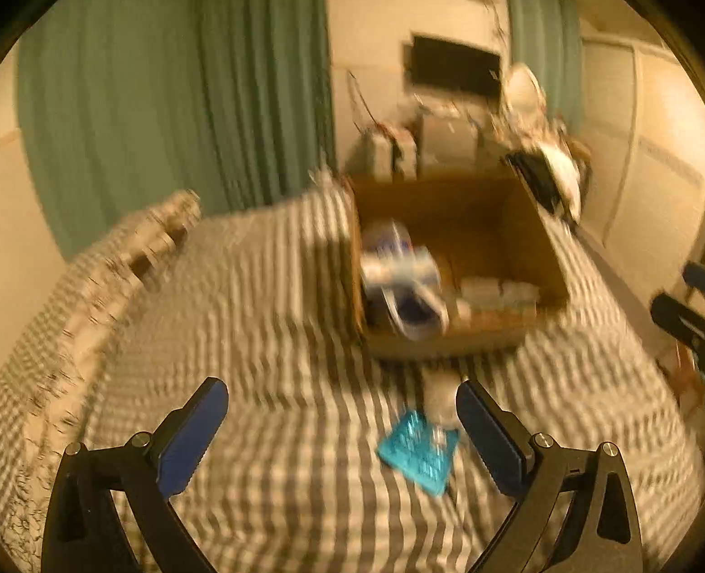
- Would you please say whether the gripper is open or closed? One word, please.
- Open
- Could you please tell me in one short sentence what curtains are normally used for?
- They are normally used to block light and give privacy.
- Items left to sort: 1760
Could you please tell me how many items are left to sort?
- 1760 items are left.
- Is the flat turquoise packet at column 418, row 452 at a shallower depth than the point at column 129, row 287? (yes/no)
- Yes.
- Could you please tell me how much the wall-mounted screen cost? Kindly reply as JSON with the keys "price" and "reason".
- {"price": null, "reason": "The photo can't show what the screen cost."}
